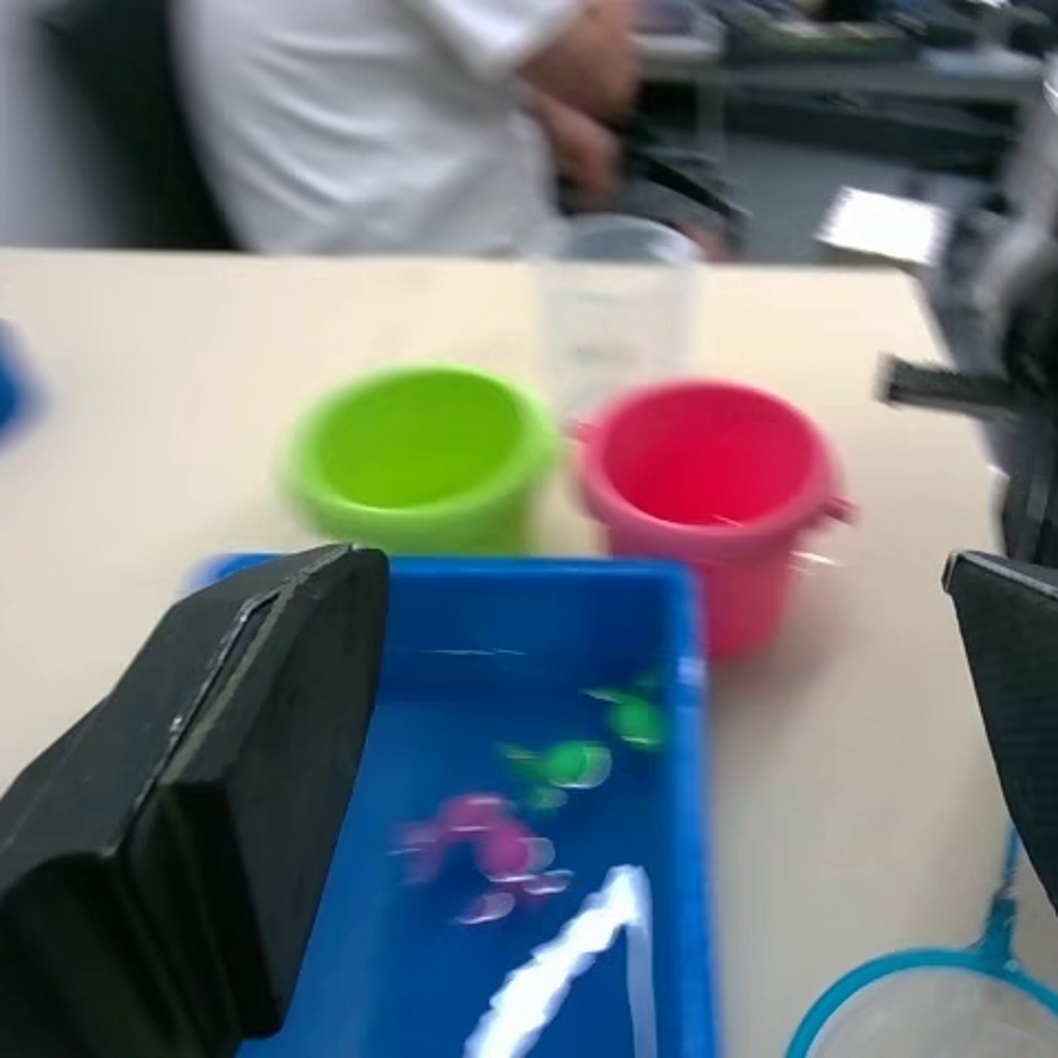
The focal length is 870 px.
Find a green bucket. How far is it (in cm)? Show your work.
Pixel: (366, 474)
Edge pixels: (290, 454), (550, 464)
Size in the image = √((550 - 290)² + (464 - 454)²) = 260 px
Physical size ≈ 11.5 cm
Distance = focal length × physical size / size in the image = 870 × 11.5 / 260 = 38.5 cm
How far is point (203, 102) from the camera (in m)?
0.894
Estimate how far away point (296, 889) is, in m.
0.071
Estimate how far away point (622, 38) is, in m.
0.942
